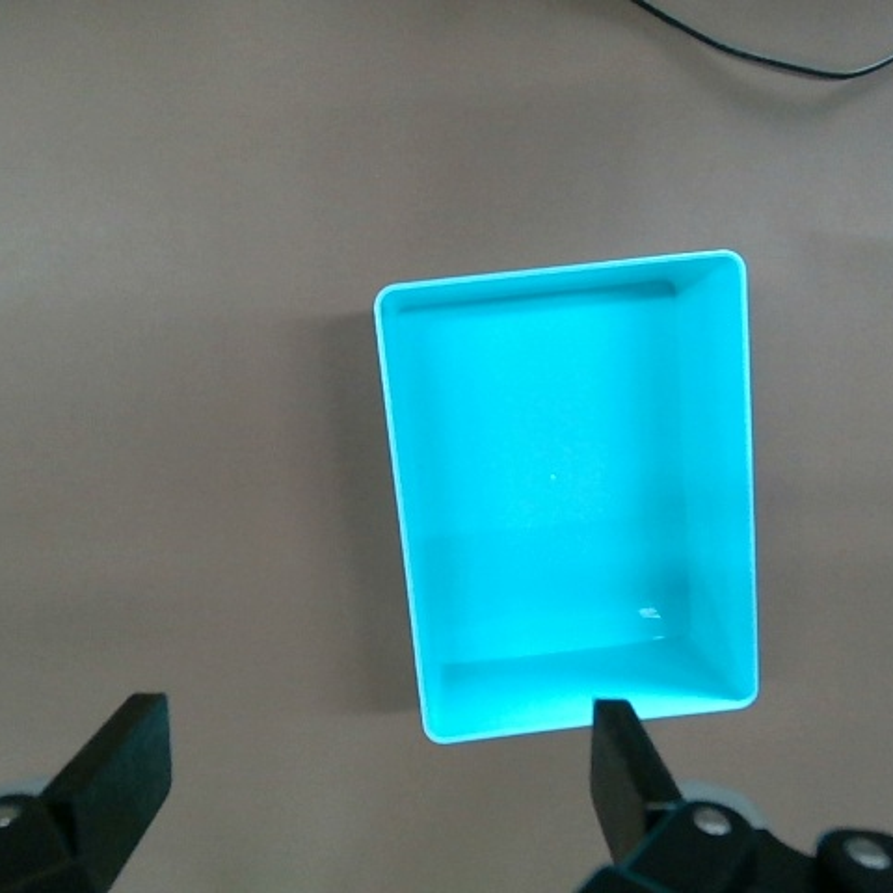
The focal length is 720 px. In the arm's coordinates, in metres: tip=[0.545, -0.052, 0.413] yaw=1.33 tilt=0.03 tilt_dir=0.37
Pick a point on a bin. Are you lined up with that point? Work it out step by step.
Bin: pixel (728, 482)
Where the gripper would land: (405, 469)
Error right in the image ≈ 0.232 m
Error up in the image ≈ -0.017 m
Image right, in the arm's axes = (cos(yaw), sin(yaw)) = (cos(1.33), sin(1.33)) = (0.238, 0.971)
Image up, in the arm's axes = (-sin(yaw), cos(yaw)) = (-0.971, 0.238)
Move = error right × image right + error up × image up = 0.232 × (0.238, 0.971) + (-0.017) × (-0.971, 0.238) = (0.072, 0.221) m
New position = tip + move = (0.545, -0.052) + (0.072, 0.221) = (0.617, 0.169) m
Distance to move = √(0.072² + 0.221²) = 0.232 m
Lined up (within 0.02 m)? 0.232 ≥ 0.02, so no
